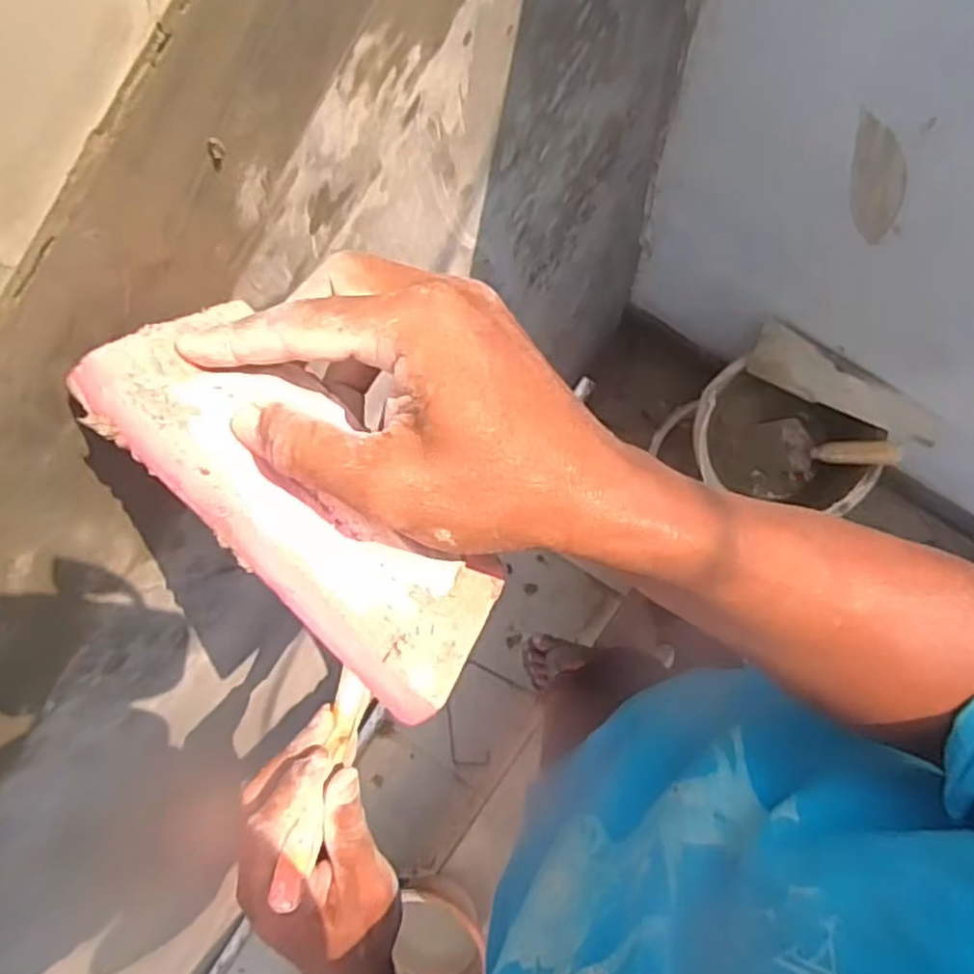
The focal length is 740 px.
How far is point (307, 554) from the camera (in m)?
0.241
